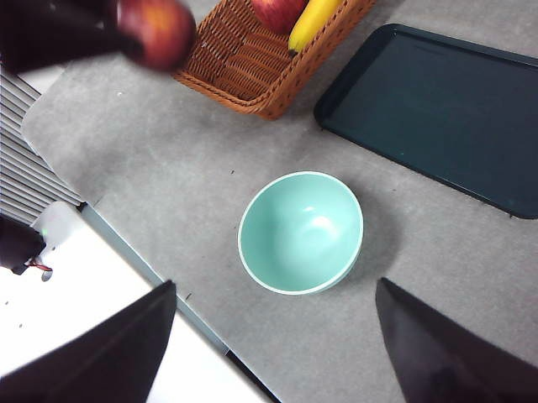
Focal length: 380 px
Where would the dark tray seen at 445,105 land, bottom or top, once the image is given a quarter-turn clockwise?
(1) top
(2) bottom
2
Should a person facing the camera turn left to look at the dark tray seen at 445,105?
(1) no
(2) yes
2
